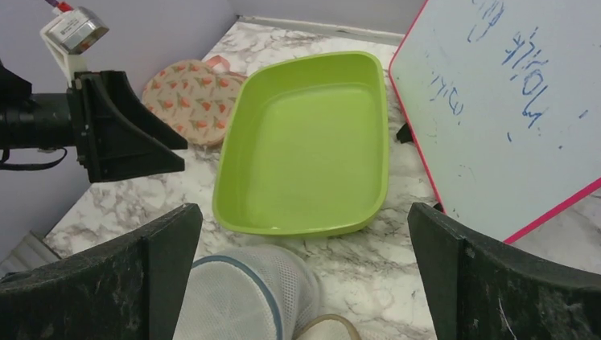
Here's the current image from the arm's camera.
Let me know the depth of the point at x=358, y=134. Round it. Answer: ~25 inches
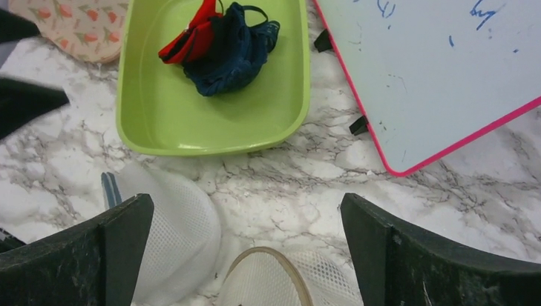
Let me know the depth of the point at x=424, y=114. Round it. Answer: ~15 inches
